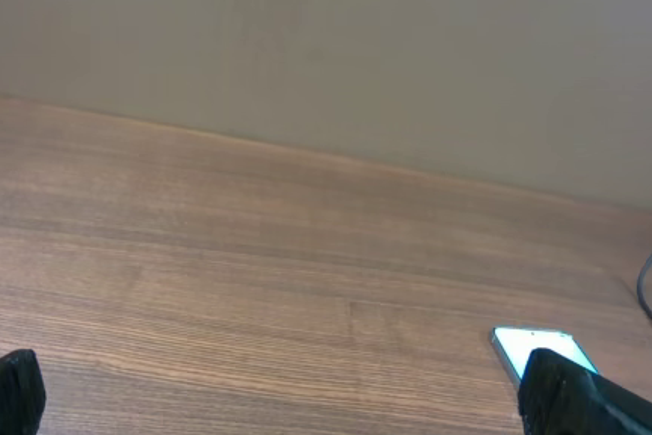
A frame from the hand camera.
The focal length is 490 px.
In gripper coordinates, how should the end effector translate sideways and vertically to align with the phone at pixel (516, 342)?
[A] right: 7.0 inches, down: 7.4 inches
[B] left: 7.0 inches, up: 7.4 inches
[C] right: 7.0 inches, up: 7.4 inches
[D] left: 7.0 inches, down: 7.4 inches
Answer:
A
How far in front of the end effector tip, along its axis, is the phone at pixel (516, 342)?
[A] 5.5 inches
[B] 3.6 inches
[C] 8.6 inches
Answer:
C
